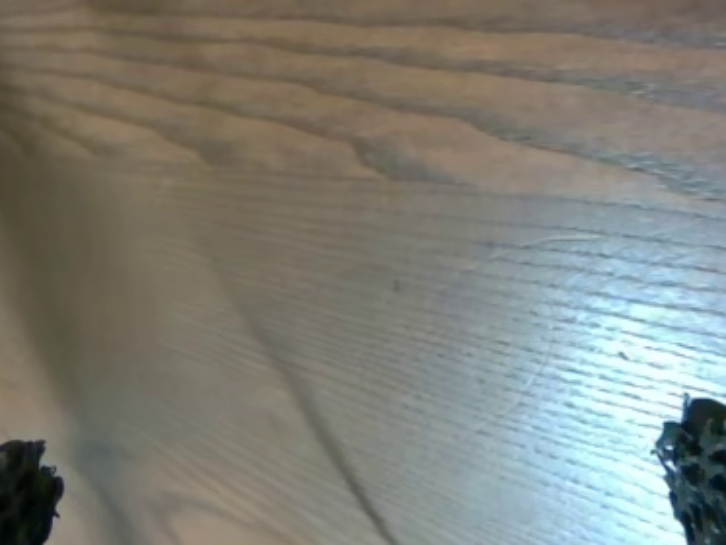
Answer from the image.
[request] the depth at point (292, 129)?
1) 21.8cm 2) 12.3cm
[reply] 1)
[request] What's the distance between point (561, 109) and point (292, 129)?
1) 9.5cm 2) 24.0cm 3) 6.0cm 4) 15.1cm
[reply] 1)
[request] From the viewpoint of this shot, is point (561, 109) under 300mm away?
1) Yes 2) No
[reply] 1)
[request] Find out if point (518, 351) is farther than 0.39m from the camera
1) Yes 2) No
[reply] 2)
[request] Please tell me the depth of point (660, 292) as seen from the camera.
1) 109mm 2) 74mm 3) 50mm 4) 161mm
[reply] 4)
